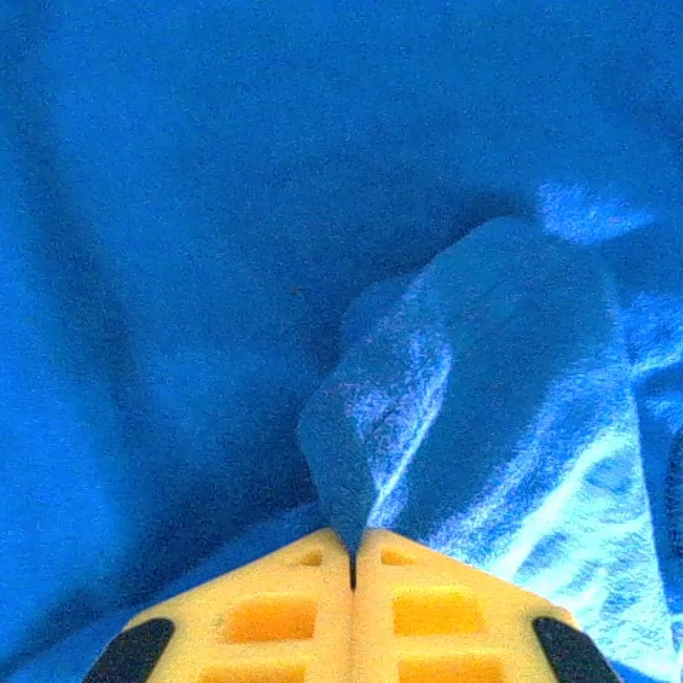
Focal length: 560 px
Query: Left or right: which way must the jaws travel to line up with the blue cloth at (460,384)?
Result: Right.
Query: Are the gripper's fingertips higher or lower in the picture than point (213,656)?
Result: Higher.
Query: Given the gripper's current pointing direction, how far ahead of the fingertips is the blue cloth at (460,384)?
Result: Approx. 0.04m.
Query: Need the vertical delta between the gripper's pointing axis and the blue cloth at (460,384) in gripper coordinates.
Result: 0.01m up.
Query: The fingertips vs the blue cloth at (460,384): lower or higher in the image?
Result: Lower.
